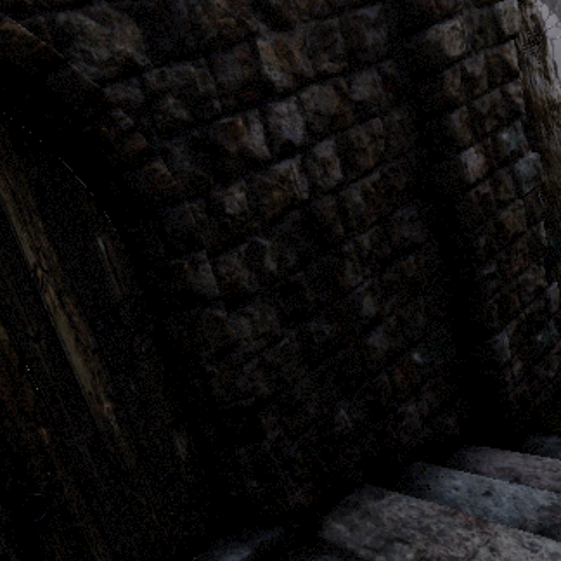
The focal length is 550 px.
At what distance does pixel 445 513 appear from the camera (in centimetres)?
429

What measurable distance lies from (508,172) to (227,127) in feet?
10.4

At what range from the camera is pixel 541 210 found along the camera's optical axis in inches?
250

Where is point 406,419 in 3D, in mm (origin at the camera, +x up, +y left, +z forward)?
(-1347, -1152, 5349)

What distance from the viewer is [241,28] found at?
4.08 m

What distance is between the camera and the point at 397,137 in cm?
525

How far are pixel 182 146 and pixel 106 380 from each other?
65.3 inches

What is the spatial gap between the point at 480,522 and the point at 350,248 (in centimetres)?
233

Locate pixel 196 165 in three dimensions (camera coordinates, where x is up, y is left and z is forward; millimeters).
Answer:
(760, 594, 3806)

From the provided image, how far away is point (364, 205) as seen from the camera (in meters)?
4.98

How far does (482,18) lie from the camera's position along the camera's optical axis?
5.58m

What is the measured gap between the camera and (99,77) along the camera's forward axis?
3.32 metres

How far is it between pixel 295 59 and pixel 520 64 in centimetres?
336

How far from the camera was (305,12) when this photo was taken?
4.51 meters

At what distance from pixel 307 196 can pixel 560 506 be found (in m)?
3.07

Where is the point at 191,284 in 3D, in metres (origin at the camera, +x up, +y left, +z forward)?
(-0.04, 0.64, 3.82)

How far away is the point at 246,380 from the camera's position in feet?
13.3
